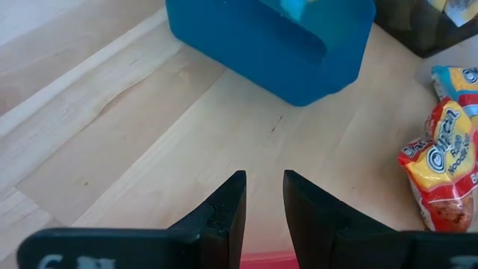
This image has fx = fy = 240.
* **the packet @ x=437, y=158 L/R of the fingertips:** Right.
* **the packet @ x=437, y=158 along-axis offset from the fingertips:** 11 cm.
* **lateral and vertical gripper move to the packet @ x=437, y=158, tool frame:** Right: 17 cm; down: 4 cm.
